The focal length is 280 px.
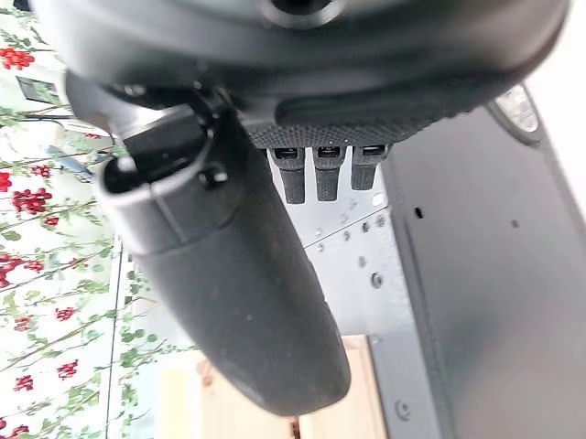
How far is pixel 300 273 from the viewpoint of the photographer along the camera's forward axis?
0.069 meters

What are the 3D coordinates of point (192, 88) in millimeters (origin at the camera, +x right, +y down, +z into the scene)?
(-18, -25, 50)

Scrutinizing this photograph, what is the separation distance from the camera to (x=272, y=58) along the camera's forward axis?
4.5 cm

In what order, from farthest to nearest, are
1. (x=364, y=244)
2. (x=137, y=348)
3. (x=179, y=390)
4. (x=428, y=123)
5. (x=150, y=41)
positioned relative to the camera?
1. (x=137, y=348)
2. (x=179, y=390)
3. (x=364, y=244)
4. (x=428, y=123)
5. (x=150, y=41)

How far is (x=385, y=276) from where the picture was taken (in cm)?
23.7

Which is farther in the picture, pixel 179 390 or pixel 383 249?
pixel 179 390

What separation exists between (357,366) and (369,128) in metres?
0.214

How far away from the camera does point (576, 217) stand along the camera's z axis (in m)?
0.377

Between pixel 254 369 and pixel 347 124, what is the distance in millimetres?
64

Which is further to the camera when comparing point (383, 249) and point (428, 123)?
point (383, 249)

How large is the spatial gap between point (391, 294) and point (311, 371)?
0.581 feet

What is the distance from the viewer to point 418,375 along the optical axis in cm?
20.2

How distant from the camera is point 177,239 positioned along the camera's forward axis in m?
0.053

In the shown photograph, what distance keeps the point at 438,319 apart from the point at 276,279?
20.4 cm

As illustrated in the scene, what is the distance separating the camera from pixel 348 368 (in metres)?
0.087

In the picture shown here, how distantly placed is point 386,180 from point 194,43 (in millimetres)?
232

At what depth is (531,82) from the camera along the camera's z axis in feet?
1.578

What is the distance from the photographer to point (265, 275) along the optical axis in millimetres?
61

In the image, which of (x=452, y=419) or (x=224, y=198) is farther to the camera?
(x=452, y=419)

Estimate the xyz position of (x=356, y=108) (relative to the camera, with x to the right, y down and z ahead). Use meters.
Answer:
(0.013, -0.024, 0.056)

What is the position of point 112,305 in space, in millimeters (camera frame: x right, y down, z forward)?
(-548, 238, 833)

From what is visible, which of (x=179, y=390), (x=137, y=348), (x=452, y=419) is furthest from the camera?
(x=137, y=348)

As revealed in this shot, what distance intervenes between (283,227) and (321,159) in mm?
75
